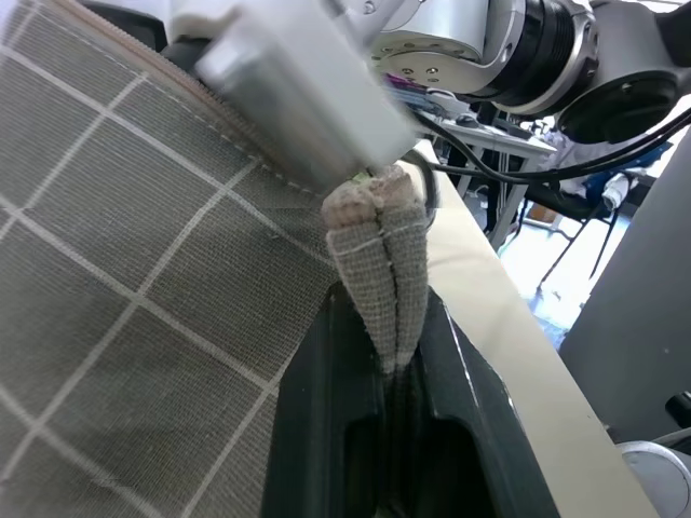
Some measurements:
Estimate the distance from the camera to the surface at (132, 187). (Unit: inches) Round it. Digits only. 4
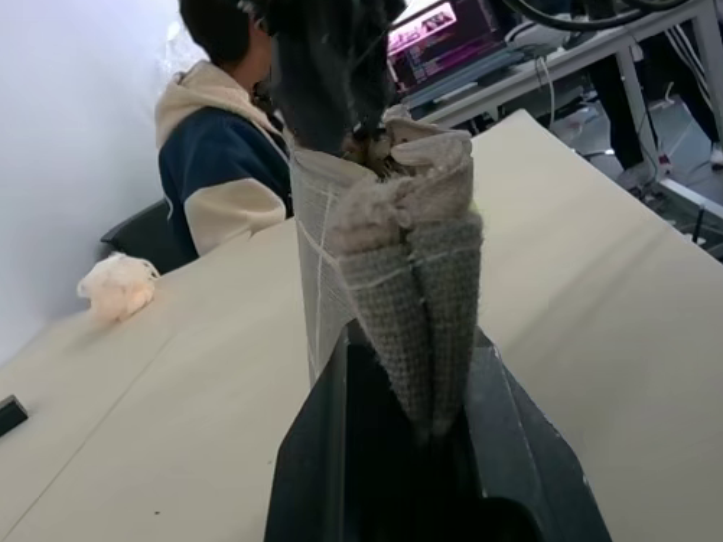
Estimate the distance from the camera to the surface at (41, 480). (Unit: inches) Round it. Digits only. 14
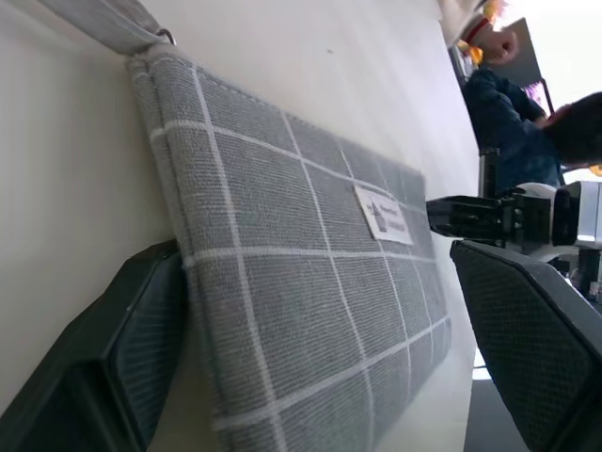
Estimate the distance from the camera to the surface at (181, 265). (Unit: inches) Round it. Digits only. 3
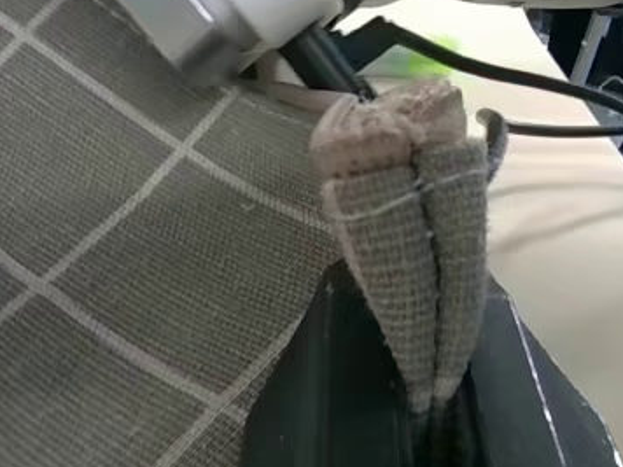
Estimate the distance from the camera to the surface at (606, 298). (Unit: inches) Round it. Digits only. 9
